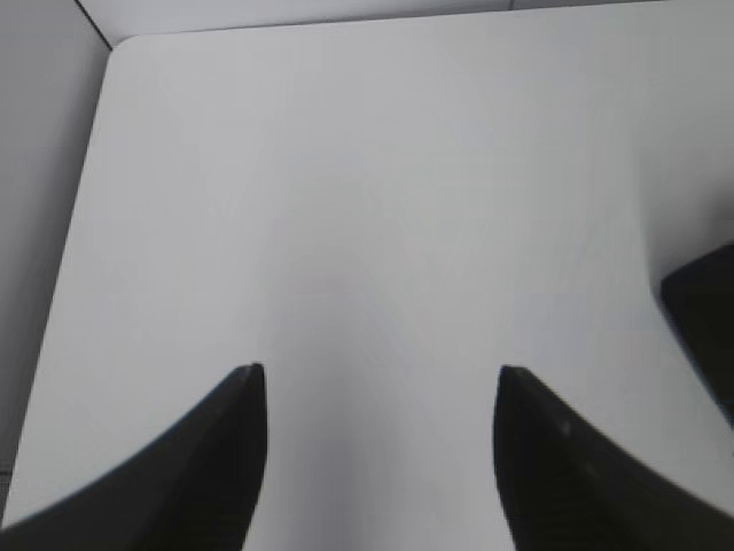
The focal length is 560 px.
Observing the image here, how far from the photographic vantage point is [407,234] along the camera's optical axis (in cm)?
40.7

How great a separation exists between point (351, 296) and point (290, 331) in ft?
0.158

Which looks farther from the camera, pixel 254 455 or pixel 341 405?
pixel 341 405

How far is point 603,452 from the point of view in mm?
84

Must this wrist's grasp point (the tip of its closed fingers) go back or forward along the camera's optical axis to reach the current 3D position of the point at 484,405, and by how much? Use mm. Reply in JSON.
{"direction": "forward", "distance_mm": 234}

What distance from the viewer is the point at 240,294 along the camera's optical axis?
40.2cm

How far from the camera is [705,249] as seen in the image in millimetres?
377

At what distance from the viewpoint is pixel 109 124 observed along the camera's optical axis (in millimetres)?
478

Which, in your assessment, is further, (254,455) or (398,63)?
(398,63)

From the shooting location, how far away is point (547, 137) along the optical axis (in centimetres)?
42.6

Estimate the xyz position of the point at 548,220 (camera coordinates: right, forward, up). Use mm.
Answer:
(126, 399, 27)

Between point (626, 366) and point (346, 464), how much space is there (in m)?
0.184

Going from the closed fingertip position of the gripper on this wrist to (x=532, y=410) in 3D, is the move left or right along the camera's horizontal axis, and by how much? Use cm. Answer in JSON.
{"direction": "right", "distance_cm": 2.5}

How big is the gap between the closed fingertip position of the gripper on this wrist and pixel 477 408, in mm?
250

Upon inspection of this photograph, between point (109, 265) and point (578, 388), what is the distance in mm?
341

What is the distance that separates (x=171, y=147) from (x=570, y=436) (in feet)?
1.434

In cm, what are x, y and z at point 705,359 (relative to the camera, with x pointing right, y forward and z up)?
(19.7, 33.4, -5.9)

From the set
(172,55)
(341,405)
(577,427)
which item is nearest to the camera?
(577,427)

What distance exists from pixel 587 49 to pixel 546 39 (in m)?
0.034

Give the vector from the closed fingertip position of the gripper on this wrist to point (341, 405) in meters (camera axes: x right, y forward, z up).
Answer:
(-0.021, 0.243, -0.062)

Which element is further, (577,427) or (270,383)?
(270,383)

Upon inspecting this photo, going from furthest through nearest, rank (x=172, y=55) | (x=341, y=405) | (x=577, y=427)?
1. (x=172, y=55)
2. (x=341, y=405)
3. (x=577, y=427)

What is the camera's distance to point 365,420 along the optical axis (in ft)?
1.174

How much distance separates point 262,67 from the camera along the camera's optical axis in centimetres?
48.5

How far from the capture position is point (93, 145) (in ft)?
1.544

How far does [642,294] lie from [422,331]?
145mm

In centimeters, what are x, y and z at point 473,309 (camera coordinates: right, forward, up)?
(6.9, 37.9, -3.3)
